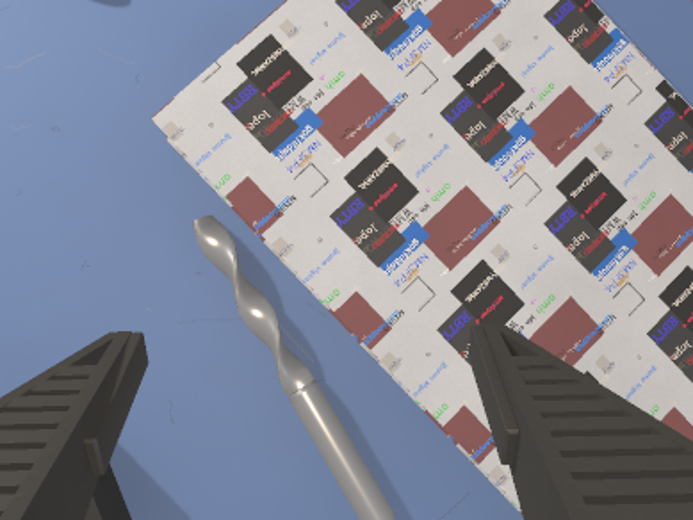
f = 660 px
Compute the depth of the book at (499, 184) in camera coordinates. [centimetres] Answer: 22.8 cm
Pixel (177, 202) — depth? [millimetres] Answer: 246 mm
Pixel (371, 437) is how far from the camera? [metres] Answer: 0.249 m
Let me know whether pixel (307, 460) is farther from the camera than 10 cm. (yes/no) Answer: yes
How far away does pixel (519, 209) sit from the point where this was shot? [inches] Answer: 9.0 in
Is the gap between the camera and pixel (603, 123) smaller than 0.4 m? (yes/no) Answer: yes
